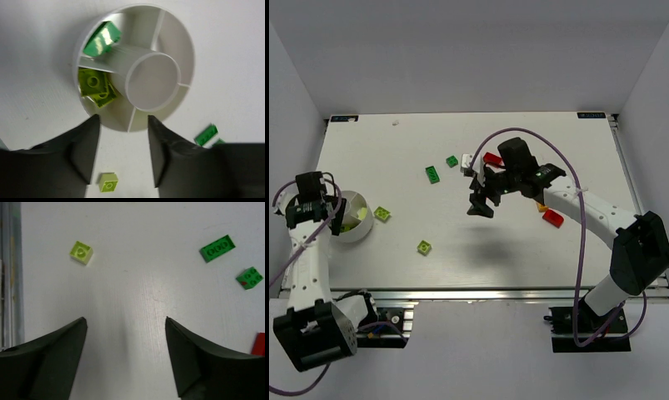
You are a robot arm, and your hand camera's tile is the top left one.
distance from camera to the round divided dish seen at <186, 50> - 203 millimeters.
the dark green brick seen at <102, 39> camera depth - 182 millimeters.
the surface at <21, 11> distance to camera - 195 millimeters.
